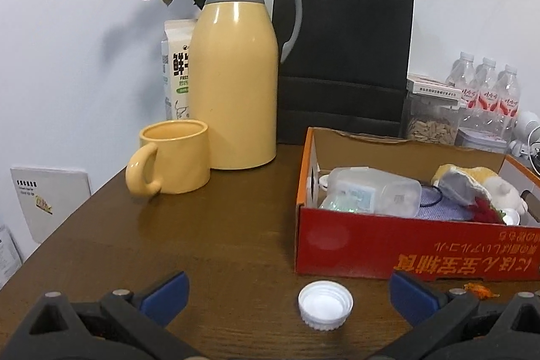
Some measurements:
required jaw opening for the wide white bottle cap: 1.7 inches.
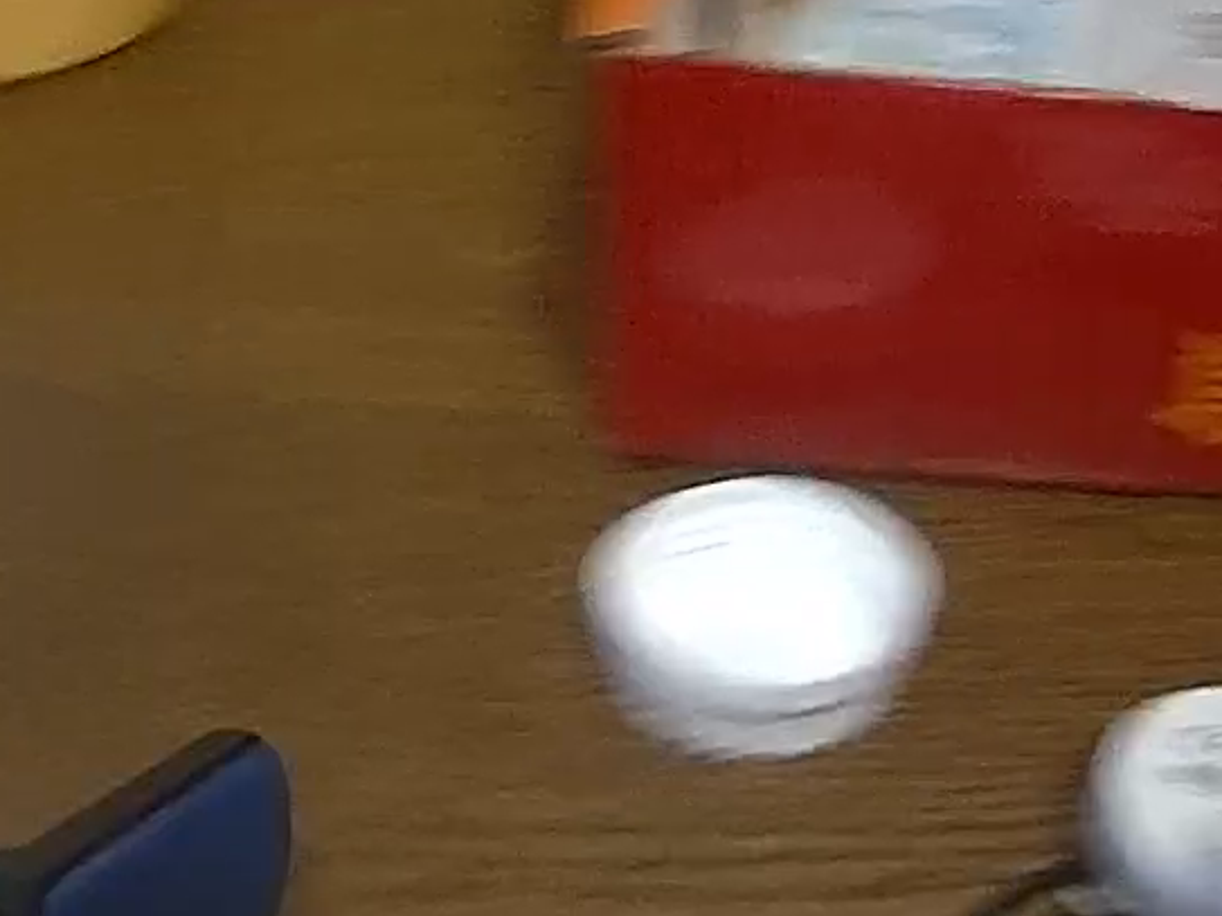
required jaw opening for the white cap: 1.8 inches.
